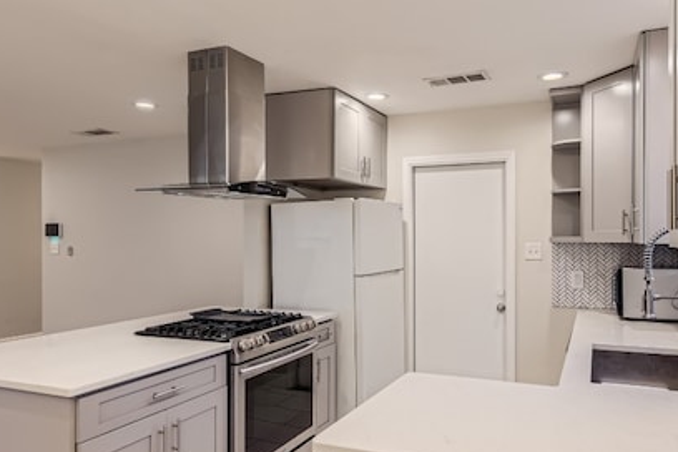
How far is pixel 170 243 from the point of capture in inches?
196

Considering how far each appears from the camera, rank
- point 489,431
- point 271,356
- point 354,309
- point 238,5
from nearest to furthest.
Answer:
point 489,431, point 238,5, point 271,356, point 354,309

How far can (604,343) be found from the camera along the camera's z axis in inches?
90.6

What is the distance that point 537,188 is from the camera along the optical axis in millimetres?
3588

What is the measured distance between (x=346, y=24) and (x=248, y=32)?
1.58ft

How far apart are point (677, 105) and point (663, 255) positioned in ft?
7.88

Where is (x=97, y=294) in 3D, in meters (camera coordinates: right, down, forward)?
(-2.41, 0.71, 5.44)

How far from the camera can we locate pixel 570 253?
3.43 metres

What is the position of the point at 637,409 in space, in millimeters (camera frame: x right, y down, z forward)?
(807, 497, 1296)

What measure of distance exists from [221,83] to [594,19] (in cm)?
180

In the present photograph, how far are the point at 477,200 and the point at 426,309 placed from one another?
3.11 feet

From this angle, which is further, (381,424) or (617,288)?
(617,288)

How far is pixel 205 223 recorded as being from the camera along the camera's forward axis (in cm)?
476

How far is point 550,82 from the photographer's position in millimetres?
3140

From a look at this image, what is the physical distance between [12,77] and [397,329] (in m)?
3.00

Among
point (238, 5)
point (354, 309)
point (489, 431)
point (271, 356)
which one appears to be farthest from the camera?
point (354, 309)

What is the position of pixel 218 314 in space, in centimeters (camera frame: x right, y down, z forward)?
(-73, 56, 327)

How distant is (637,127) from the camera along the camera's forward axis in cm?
255

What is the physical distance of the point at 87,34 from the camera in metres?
2.63

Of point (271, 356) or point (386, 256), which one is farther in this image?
point (386, 256)

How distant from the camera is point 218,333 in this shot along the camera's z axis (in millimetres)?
2575

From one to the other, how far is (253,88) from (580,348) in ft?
6.94

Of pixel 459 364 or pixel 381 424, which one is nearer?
pixel 381 424
